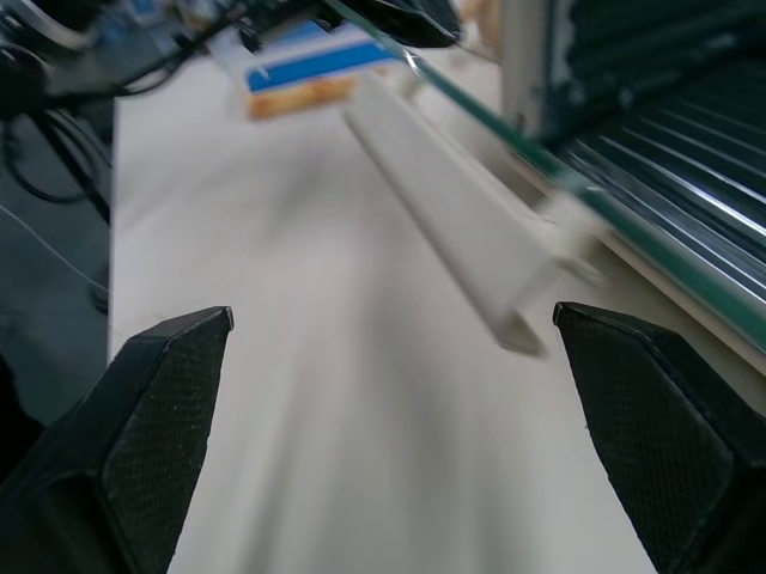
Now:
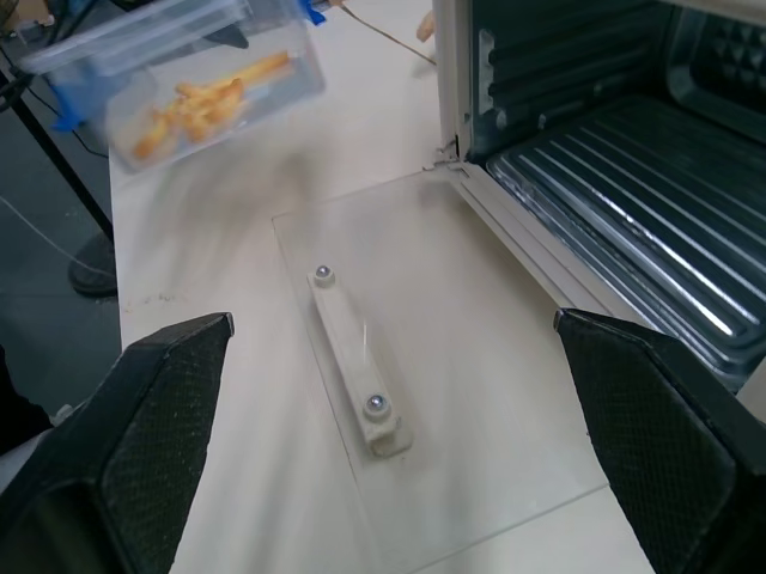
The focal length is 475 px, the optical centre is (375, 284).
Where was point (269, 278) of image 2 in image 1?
[291, 292]
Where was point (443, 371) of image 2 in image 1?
[526, 416]
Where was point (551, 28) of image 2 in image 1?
out of view
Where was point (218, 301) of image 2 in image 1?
hidden
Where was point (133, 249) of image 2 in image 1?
[132, 259]
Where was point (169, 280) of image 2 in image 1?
[171, 295]
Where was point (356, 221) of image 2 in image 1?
[395, 224]
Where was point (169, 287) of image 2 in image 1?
[170, 304]
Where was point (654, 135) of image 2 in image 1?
out of view
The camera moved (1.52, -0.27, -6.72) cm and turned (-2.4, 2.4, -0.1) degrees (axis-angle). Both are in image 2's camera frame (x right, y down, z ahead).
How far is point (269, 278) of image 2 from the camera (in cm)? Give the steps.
Same point in image 1: (291, 292)
Lens distortion: small
Without the rotation = (291, 292) rotated by (2.4, -2.4, 0.1) degrees = (270, 272)
Parallax in y = 272 − 278 = -6 px, too small to triangulate
Depth by eye ≈ 34.5 cm
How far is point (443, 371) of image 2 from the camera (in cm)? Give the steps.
Same point in image 1: (526, 416)
Lens distortion: small
Without the rotation = (526, 416) rotated by (2.4, -2.4, 0.1) degrees = (503, 394)
Parallax in x = 503 − 443 = 60 px
Pixels from centre = 503 − 375 = 128 px
Depth = (focal length × move right − pixels from centre × move ahead) / parallax = (475 × 1.52 − 128 × (-6.72)) / 60 = (722 − (-860.16)) / 60 = 1582.16 / 60 = 26.4 cm
